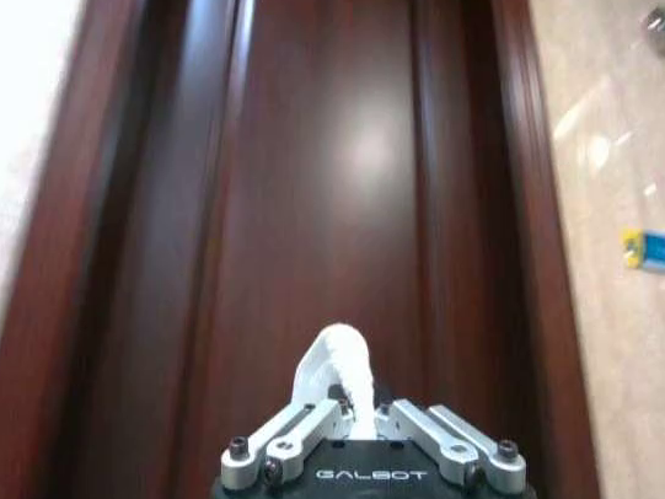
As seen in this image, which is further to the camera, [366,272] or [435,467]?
[366,272]

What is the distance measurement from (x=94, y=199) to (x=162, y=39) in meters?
0.342

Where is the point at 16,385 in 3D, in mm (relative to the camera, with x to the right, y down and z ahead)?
(-375, 121, 474)

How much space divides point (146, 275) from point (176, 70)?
1.049 ft

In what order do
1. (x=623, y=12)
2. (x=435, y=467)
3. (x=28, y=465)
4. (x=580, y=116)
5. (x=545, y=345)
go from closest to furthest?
(x=435, y=467) < (x=28, y=465) < (x=545, y=345) < (x=580, y=116) < (x=623, y=12)

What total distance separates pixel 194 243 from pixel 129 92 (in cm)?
20.7

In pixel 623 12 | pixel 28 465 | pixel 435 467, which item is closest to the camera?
pixel 435 467

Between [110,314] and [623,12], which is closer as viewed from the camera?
[110,314]

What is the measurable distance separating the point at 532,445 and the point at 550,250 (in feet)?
0.846

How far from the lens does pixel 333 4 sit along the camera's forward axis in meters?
0.941

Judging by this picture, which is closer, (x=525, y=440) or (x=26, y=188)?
(x=26, y=188)

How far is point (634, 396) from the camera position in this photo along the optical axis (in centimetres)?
67.3

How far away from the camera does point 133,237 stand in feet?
2.161

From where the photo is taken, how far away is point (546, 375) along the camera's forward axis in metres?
0.655

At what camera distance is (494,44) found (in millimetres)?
885

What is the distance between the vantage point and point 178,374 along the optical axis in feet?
2.046

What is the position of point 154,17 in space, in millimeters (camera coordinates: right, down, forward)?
(-334, -325, 759)

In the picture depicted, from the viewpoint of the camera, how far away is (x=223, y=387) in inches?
24.90

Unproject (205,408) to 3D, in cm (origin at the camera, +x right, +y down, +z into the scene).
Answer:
(-19.7, 18.5, 61.7)

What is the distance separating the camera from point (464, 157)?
0.882 meters

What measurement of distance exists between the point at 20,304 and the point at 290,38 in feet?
2.047

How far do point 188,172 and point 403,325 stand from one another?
0.444 meters

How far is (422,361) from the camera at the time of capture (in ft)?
2.356
